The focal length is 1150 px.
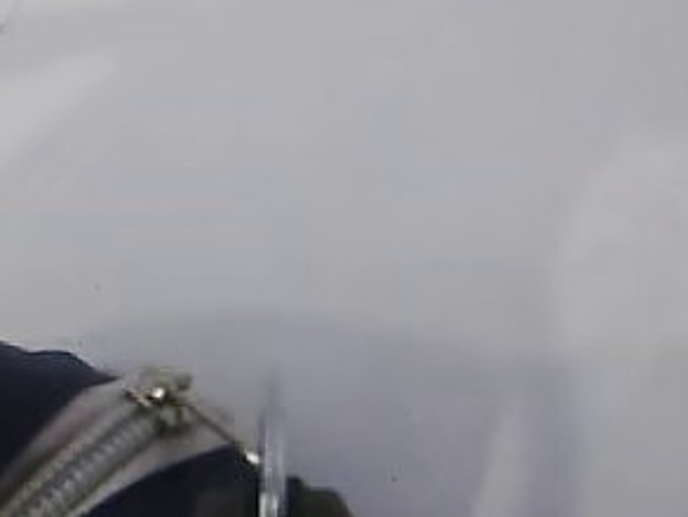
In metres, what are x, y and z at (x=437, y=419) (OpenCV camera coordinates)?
(0.027, 0.046, 0.330)

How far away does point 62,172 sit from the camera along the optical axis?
1.116 ft

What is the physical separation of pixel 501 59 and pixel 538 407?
10.9cm

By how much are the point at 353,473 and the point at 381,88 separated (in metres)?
0.119

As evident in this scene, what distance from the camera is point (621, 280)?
0.349 meters

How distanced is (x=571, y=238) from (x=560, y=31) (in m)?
0.066

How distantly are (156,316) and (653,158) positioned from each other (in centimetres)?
15.8

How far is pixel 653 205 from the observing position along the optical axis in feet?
1.166

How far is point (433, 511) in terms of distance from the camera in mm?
320

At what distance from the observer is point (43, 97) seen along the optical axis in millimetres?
348

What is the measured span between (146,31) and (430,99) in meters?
0.090

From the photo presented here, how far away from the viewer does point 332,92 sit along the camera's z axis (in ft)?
1.176

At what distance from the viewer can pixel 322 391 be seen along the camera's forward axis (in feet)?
1.083

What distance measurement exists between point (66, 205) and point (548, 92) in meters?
0.150

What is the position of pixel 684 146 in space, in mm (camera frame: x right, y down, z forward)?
(103, -33, 361)

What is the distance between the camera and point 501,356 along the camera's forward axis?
0.339 m

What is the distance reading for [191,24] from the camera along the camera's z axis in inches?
14.20

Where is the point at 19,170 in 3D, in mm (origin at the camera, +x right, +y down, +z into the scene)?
(-96, -26, 338)
